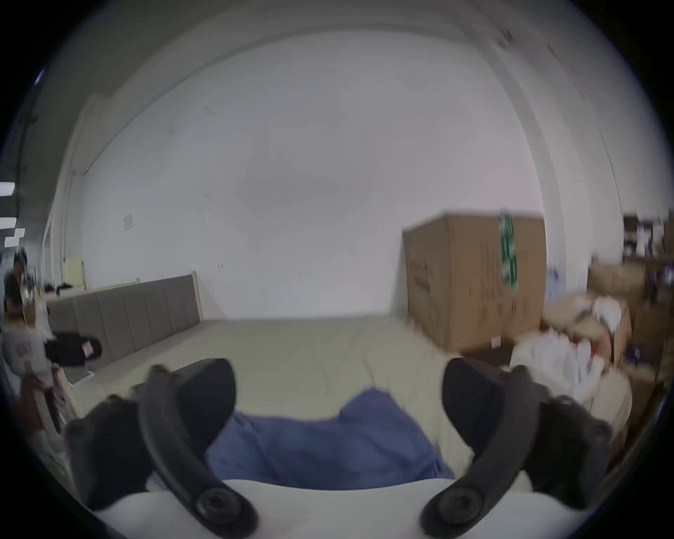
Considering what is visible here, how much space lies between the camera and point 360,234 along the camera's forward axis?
120.9 centimetres

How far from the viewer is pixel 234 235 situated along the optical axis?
4.113 ft

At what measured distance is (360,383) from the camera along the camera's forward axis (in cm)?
54.0

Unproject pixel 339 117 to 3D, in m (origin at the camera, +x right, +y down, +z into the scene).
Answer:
(0.020, -1.079, 1.150)

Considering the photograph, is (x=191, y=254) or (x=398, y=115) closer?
(x=398, y=115)

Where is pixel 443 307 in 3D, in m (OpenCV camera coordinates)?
(0.385, 0.135, 0.647)

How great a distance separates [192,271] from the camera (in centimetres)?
129.0

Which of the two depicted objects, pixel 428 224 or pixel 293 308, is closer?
pixel 428 224

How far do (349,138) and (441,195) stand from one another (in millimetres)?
721

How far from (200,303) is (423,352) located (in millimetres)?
1522

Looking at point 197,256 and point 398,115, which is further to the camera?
point 197,256

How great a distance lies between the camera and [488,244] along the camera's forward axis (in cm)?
57.2

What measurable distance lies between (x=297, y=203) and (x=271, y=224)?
21.9 cm

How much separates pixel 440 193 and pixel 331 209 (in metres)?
0.727

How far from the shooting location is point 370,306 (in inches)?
48.49

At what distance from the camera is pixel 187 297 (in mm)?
1179

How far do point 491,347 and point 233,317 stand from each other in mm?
1518

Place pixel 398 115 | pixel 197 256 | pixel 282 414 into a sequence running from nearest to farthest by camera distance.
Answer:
pixel 282 414, pixel 398 115, pixel 197 256

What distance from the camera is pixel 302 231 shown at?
4.027ft

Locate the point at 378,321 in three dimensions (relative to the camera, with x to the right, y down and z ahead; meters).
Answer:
(0.238, 0.296, 1.106)

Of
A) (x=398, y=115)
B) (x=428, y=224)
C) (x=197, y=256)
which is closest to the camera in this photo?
(x=428, y=224)

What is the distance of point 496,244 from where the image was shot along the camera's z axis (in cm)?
56.8

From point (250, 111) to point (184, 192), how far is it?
0.856 metres
